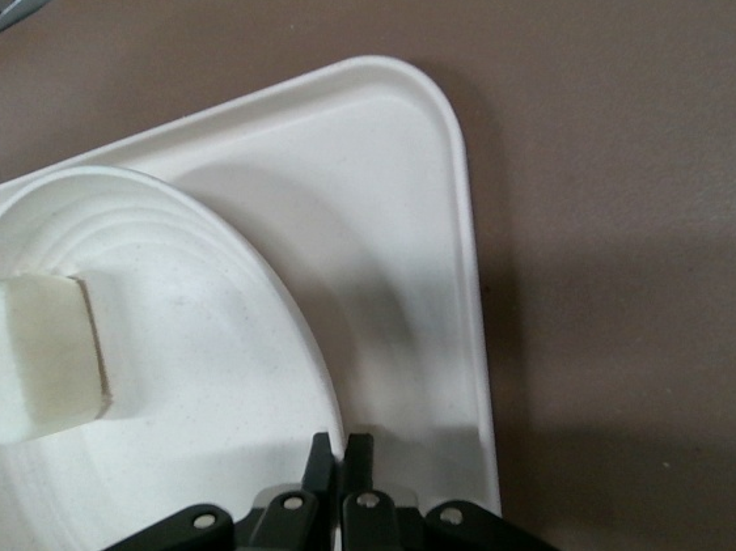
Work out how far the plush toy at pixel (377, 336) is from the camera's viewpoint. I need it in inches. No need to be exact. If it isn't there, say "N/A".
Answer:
N/A
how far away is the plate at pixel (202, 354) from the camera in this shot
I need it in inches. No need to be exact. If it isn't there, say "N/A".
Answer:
7
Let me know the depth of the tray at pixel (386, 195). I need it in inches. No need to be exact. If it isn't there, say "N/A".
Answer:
6
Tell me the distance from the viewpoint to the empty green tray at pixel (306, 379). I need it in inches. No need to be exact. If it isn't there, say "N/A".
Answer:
N/A
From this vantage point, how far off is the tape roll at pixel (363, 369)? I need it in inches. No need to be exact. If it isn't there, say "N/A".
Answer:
N/A
